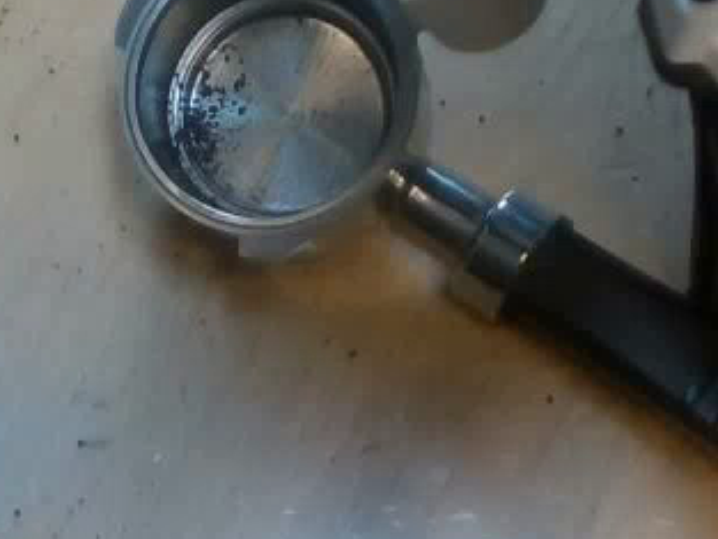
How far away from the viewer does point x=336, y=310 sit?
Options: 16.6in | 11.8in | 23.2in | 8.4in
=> 11.8in
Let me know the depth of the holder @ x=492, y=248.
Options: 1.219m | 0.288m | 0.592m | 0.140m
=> 0.288m
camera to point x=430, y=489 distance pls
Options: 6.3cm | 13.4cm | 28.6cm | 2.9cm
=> 28.6cm
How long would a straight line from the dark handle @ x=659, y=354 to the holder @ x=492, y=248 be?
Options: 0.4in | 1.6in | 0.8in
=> 1.6in
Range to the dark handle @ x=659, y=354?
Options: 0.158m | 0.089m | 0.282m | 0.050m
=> 0.282m
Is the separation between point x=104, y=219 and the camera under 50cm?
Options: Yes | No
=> Yes
